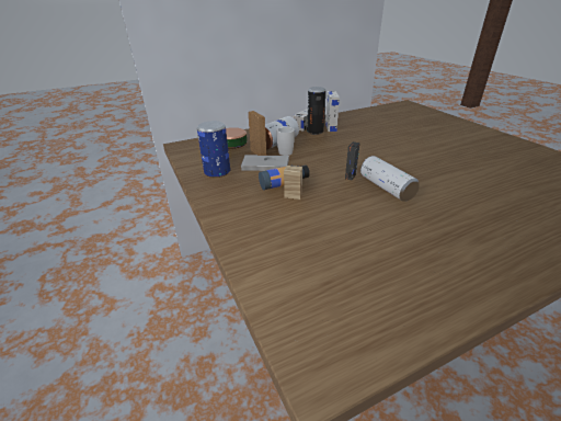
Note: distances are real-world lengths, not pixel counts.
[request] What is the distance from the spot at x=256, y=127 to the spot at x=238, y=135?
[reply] Approximately 4.0 inches.
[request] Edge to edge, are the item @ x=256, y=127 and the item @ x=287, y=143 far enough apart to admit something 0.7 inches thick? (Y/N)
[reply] Y.
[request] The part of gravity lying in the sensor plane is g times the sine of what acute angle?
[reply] Approximately 56 degrees.
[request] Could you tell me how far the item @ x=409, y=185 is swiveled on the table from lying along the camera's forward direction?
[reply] Approximately 27 degrees.
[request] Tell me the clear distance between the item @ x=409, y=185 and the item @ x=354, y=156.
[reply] Approximately 0.5 inches.
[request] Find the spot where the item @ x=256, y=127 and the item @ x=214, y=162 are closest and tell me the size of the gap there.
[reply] Approximately 3.9 inches.
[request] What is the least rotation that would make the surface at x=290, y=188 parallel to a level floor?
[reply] Approximately 90 degrees.
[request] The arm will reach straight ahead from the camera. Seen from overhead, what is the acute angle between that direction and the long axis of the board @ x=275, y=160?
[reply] Approximately 85 degrees.
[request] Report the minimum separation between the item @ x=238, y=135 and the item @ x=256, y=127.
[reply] Approximately 1.4 inches.
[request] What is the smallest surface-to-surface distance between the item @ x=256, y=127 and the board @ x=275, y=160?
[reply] Approximately 0.4 inches.
